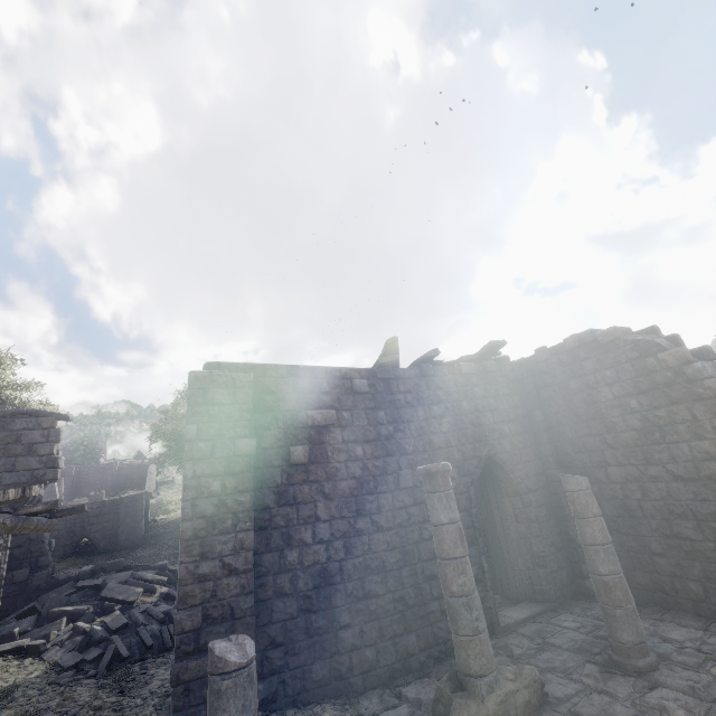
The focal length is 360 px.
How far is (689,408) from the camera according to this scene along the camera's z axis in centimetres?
802

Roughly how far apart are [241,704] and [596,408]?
10187 mm

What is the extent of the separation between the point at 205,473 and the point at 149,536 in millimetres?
23800

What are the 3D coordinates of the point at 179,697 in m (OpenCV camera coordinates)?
(-2.94, 5.59, 5.89)

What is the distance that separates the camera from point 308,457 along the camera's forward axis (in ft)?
27.0

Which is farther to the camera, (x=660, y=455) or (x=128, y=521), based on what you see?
(x=128, y=521)

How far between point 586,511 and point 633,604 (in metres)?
1.70

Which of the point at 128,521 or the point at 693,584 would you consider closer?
the point at 693,584

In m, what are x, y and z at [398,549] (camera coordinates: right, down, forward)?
(0.96, 4.51, 8.41)

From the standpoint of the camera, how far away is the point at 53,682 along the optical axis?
25.2 feet

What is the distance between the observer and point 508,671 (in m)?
5.47

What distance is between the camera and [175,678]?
5922mm

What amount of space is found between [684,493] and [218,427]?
34.1 ft

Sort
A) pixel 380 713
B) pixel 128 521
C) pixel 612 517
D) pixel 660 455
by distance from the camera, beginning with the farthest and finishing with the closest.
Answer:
pixel 128 521, pixel 612 517, pixel 660 455, pixel 380 713

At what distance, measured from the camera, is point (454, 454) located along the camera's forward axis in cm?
1001

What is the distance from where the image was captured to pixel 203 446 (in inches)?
283

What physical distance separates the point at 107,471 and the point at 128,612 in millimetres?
45896

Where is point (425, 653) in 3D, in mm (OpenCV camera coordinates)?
(1481, 6477, 7836)

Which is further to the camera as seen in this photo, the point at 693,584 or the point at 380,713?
the point at 693,584

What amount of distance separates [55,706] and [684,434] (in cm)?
1399

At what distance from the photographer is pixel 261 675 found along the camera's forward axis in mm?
6656

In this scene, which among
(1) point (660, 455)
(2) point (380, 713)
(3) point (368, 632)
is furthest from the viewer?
(1) point (660, 455)

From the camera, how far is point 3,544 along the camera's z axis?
1066 cm
